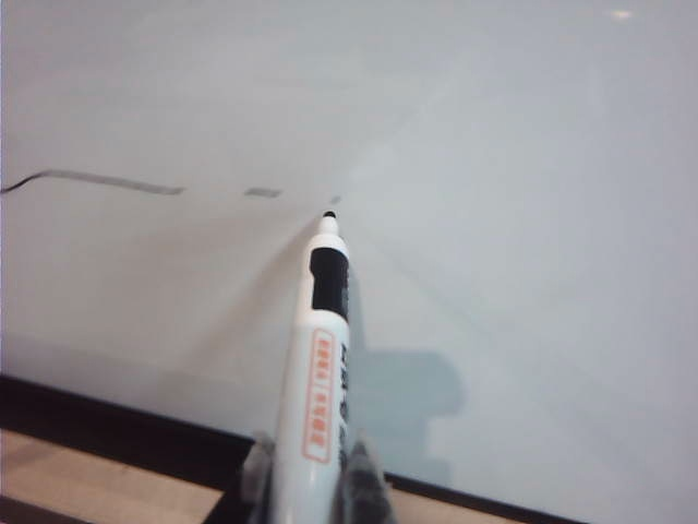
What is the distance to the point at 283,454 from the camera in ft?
0.301

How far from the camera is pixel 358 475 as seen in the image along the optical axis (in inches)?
3.38

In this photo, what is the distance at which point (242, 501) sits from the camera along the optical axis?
0.260 ft

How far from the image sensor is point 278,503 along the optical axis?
0.084 meters

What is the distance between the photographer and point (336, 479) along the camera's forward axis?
8.9 centimetres

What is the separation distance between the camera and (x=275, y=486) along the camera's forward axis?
0.284 feet

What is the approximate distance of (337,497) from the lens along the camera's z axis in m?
0.087

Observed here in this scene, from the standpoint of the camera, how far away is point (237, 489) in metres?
0.083

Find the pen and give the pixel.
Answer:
(319, 372)
